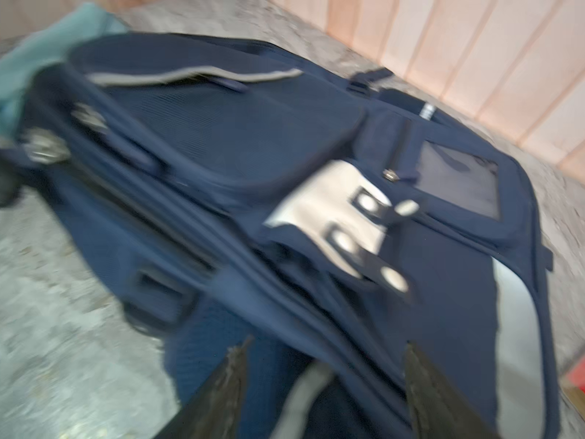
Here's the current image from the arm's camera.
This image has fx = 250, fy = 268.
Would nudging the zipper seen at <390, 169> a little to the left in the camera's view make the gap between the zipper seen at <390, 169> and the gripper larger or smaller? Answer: smaller
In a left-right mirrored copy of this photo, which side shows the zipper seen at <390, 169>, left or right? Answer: left
